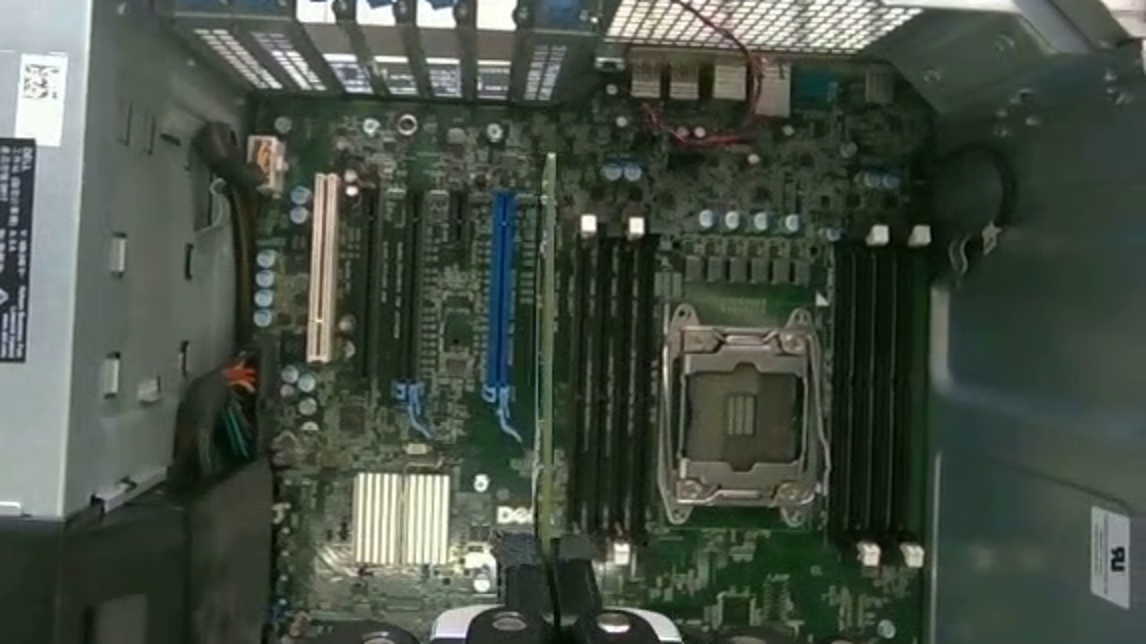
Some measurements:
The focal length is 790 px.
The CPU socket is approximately 7.6 centimeters in width.
